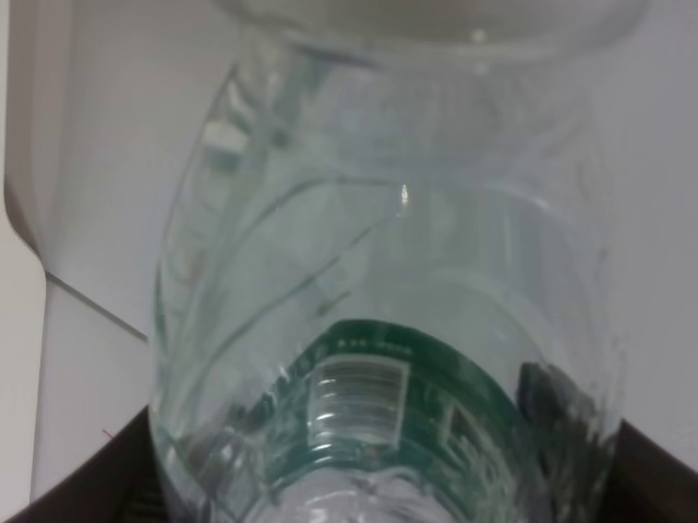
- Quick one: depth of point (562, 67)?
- That's 8.8in.
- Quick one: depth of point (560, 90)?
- That's 8.9in.
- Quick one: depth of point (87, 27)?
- That's 9.7in.
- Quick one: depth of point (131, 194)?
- That's 10.4in.
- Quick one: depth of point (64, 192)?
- That's 10.8in.
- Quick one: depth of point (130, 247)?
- That's 10.9in.
